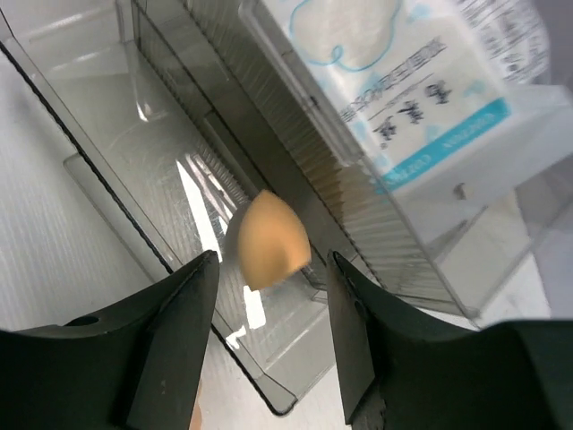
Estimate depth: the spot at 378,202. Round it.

0.15 metres

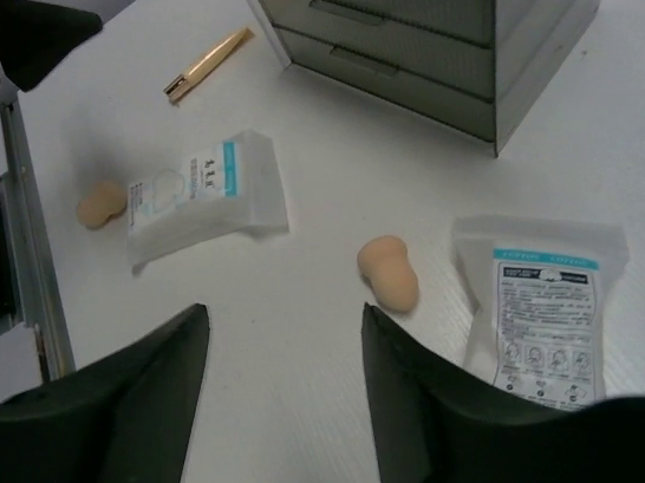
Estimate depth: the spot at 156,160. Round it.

0.51 metres

